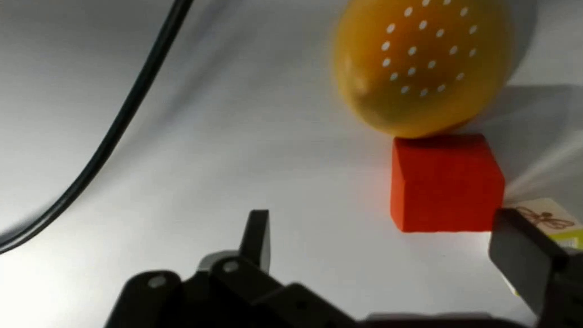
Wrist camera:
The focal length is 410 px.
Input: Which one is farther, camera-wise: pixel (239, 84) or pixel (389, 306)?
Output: Pixel (389, 306)
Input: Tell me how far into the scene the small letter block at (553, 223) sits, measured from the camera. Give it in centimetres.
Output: 18.1cm
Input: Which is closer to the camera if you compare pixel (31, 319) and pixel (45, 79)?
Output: Pixel (45, 79)
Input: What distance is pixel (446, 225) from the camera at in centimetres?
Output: 17.2cm
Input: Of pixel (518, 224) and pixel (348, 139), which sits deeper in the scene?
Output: Pixel (348, 139)
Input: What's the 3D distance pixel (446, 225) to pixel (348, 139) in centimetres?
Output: 5.8cm
